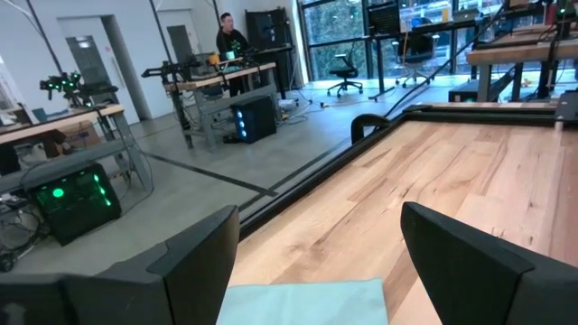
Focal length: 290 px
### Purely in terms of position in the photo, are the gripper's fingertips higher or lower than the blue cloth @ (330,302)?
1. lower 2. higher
2

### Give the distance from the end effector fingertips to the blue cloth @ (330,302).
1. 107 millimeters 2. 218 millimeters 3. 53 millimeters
2

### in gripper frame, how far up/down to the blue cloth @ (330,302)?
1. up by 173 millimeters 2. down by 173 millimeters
2

